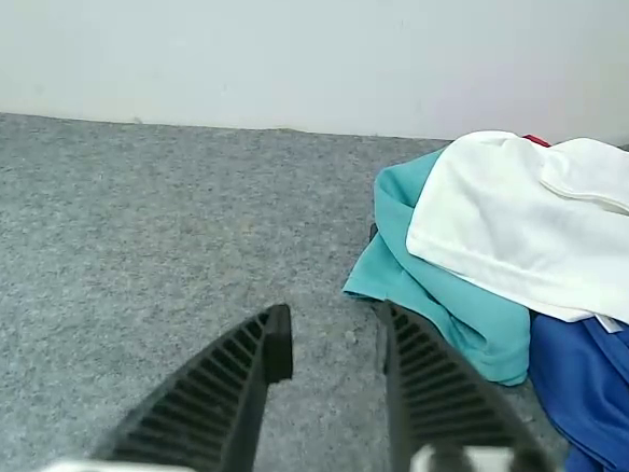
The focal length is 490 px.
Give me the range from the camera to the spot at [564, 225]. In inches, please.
Approximately 13.0 in.
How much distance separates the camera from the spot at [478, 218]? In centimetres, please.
Approximately 37.0 cm.
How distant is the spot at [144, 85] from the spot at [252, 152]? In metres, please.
Approximately 0.157 m.
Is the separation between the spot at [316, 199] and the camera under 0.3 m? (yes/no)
No.
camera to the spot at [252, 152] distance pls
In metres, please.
Approximately 0.551 m.
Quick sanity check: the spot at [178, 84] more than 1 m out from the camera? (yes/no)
No.
